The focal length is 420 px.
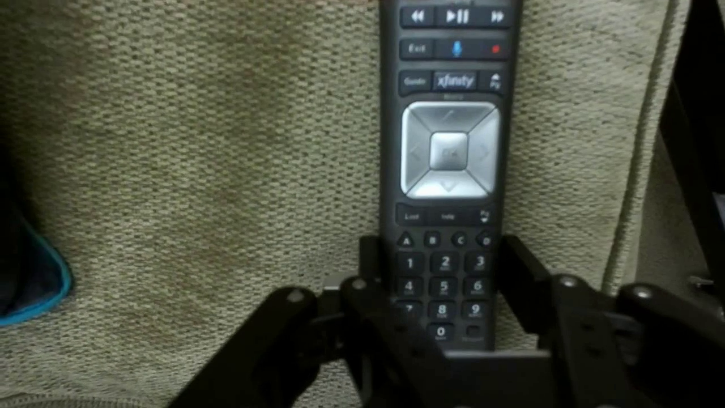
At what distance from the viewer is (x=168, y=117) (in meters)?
0.16

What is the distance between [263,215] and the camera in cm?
16.8

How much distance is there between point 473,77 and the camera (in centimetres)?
13.7

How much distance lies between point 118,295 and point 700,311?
21.0 centimetres

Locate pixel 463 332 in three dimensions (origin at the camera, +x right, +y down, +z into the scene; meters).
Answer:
(0.037, 0.048, 0.158)

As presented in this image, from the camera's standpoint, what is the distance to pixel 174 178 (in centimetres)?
16.5

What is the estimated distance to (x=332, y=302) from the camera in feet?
0.41

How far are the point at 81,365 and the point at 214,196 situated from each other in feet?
0.36

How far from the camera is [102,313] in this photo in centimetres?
18.6

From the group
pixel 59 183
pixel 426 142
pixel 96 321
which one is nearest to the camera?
pixel 426 142

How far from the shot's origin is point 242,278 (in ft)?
0.58

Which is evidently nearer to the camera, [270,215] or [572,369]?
[572,369]

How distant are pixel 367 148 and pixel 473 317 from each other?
7.6 centimetres

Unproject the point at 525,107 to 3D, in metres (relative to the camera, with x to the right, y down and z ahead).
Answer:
(0.063, -0.039, 0.164)

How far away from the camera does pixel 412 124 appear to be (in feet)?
0.46

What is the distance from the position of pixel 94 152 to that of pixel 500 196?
0.506 feet
